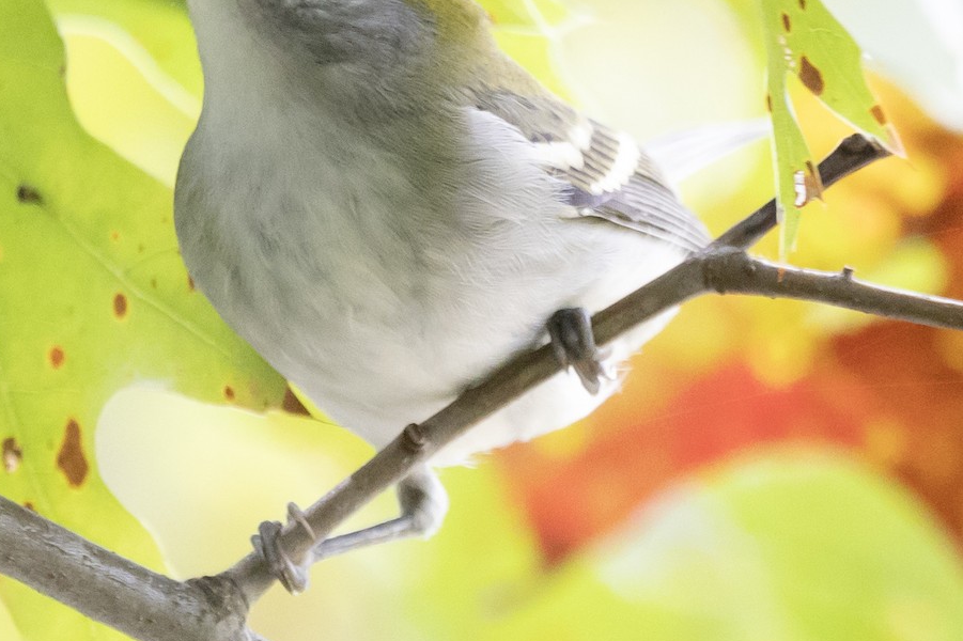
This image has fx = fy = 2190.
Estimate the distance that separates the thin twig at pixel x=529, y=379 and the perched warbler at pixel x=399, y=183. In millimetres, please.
28
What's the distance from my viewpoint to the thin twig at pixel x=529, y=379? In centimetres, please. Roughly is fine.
23
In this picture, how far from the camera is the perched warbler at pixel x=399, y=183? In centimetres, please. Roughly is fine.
24
